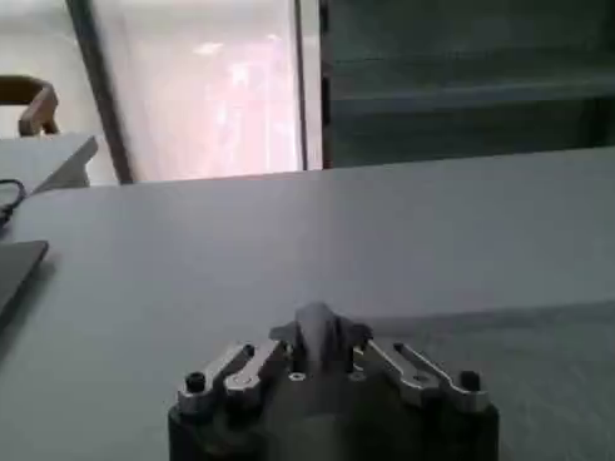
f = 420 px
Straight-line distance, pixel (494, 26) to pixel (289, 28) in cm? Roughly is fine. 62
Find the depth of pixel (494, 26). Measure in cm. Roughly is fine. 123
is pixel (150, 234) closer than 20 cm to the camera No.
